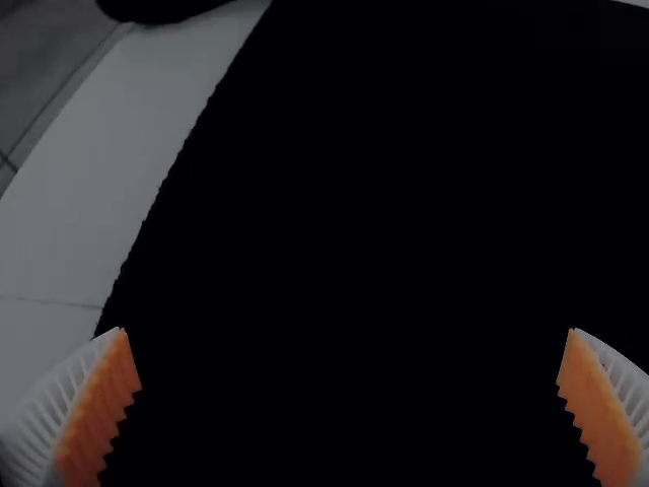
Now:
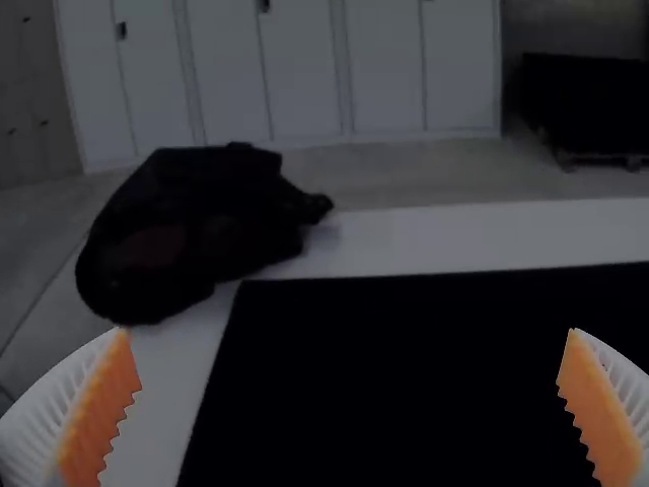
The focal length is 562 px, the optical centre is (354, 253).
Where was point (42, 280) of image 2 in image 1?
[70, 68]
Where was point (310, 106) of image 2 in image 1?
out of view
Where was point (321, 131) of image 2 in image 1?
out of view
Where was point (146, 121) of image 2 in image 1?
out of view
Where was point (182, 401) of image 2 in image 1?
[198, 83]
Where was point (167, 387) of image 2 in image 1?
[183, 72]
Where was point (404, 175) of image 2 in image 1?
out of view
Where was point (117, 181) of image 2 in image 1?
out of view
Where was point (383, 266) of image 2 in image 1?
out of view
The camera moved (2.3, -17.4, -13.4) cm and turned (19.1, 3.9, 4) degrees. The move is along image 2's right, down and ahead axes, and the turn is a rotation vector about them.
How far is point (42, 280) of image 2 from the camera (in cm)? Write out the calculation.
Same point in image 1: (70, 68)
Lens distortion: too large to triangulate
Estimated depth ≈ 249.4 cm
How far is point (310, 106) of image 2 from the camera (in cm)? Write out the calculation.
Same point in image 1: out of view, so can't triangulate
Estimated depth ≈ 337.3 cm
